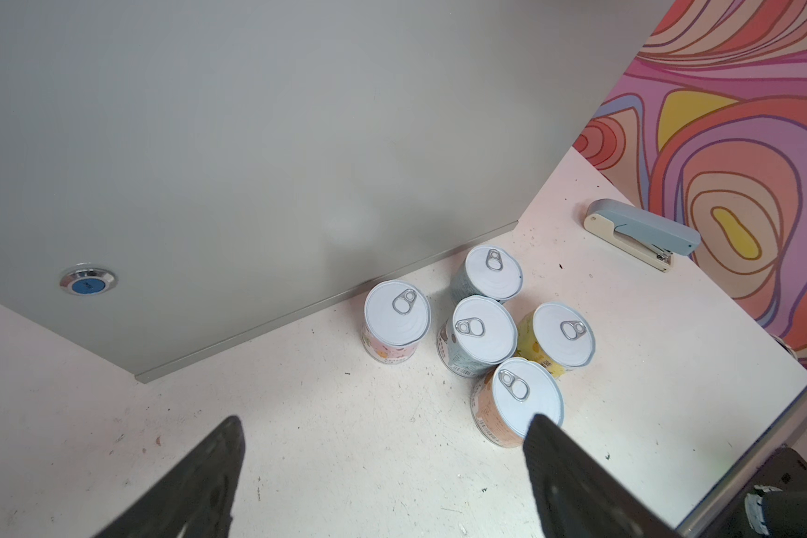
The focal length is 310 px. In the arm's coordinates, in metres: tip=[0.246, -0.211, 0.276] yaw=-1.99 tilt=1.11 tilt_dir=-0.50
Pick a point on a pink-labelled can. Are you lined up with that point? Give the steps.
Pink-labelled can: at (397, 306)
Spot straight below the gripper: (338, 483)
Error right in the picture: about 0.051 m
Error up in the picture: about 0.151 m
Picture right, in the arm's axes = (cos(yaw), sin(yaw)) = (cos(-1.99), sin(-1.99)) = (-0.407, -0.913)
Picture up, in the arm's axes = (-sin(yaw), cos(yaw)) = (0.913, -0.407)
Move = error right * picture right + error up * picture up = 0.051 * (-0.407, -0.913) + 0.151 * (0.913, -0.407) = (0.117, -0.108) m
Goal = tip + move = (0.246, -0.211) + (0.117, -0.108) = (0.363, -0.319) m
Length of the move = sqrt(0.117^2 + (-0.108)^2) = 0.159 m
Lined up (within 0.02 m)? 0.159 >= 0.02, so no
